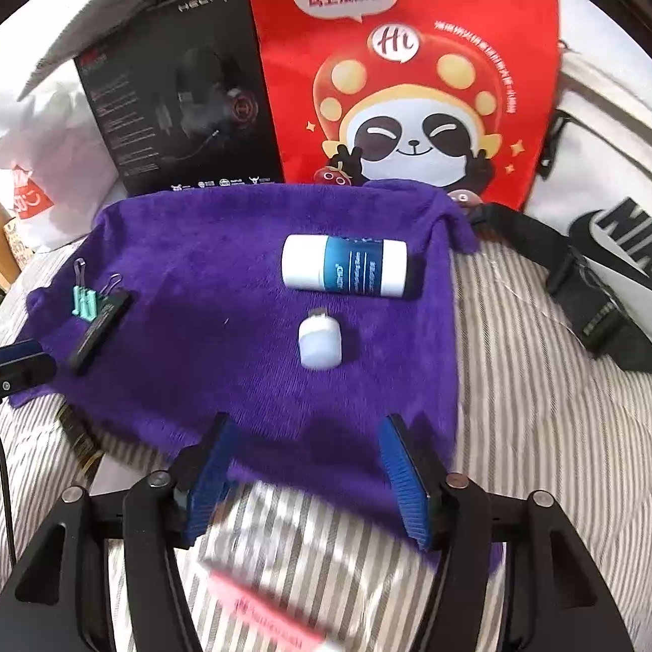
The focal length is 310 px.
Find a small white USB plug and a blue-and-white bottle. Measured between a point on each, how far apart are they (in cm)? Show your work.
Small white USB plug: pixel (319, 344), depth ≈ 15.9 cm
Blue-and-white bottle: pixel (344, 269), depth ≈ 17.5 cm
Gap in the image plane ≈ 4.6 cm
Depth gap = 17.5 − 15.9 = 1.6 cm
Distance = √(gap in the image plane² + depth gap²) = √(4.6² + 1.6²) = 4.9 cm
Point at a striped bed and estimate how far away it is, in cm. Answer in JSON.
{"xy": [552, 401], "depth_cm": 14.5}
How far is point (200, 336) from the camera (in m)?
0.20
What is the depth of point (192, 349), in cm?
19.1
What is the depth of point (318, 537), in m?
0.13
